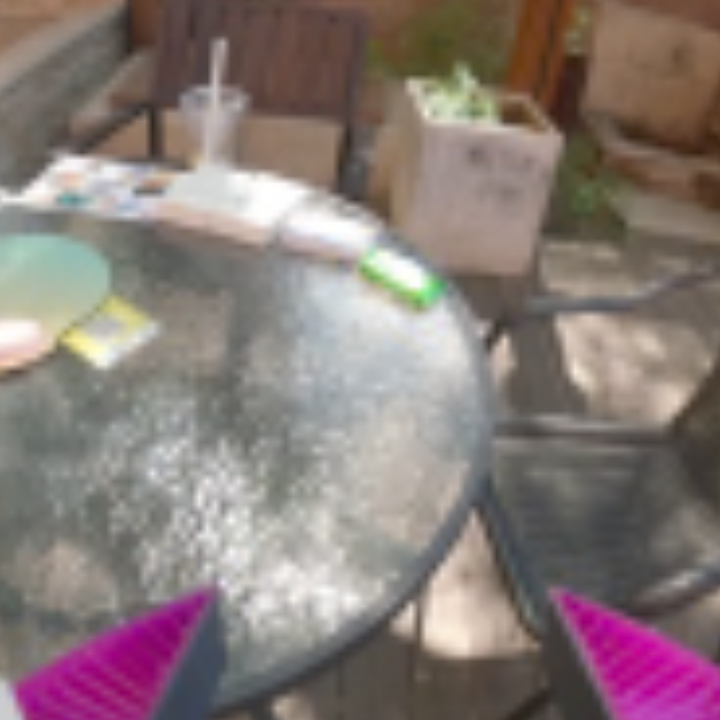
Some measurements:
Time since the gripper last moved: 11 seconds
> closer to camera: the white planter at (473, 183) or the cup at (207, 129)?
The cup.
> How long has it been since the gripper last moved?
11 seconds
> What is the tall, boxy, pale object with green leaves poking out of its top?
a planter
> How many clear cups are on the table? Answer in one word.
One
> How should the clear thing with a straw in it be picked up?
gently, keeping it upright
